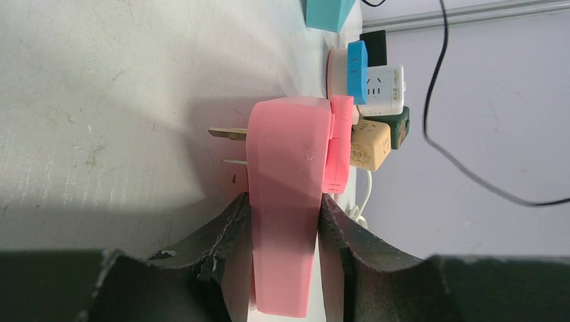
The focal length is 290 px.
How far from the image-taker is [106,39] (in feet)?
0.273

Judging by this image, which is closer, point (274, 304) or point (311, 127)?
point (311, 127)

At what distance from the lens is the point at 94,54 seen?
80 millimetres

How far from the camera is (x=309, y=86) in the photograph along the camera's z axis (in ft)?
0.655

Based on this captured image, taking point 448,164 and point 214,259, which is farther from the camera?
point 448,164

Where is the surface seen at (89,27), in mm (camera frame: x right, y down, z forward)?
(-55, -37, 79)

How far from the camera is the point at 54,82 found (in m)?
0.072

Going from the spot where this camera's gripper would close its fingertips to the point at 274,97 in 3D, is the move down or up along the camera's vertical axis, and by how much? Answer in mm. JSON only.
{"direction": "up", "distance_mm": 54}

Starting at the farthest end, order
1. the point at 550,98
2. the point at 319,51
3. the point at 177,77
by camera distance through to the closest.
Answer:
the point at 550,98, the point at 319,51, the point at 177,77

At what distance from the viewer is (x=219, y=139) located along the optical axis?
4.84 inches

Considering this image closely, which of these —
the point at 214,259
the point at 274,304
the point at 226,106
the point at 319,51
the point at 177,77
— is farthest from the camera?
the point at 319,51

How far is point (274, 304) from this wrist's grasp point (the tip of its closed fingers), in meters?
0.055

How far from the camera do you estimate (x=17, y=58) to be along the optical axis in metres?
0.066

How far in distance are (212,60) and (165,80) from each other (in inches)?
1.04

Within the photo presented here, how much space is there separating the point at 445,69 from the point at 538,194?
0.300 m

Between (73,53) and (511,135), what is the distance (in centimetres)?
68.7

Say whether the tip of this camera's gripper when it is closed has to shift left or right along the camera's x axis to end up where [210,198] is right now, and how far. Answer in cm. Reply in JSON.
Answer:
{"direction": "left", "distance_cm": 3.1}

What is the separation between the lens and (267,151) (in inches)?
4.42

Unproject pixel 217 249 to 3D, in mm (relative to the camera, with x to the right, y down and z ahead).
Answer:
(-19, 23, 79)

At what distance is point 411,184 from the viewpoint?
2.107ft

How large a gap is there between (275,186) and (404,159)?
1.944 ft

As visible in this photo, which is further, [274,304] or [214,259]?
[274,304]

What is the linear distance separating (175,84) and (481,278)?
103 millimetres

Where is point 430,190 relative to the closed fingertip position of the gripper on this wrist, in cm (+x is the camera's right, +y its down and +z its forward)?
(30.4, 4.0, 47.4)

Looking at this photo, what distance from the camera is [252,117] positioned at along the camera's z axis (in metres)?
0.110

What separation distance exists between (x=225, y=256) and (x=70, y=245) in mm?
40

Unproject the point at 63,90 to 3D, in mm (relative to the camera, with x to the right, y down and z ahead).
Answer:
(-58, -18, 74)
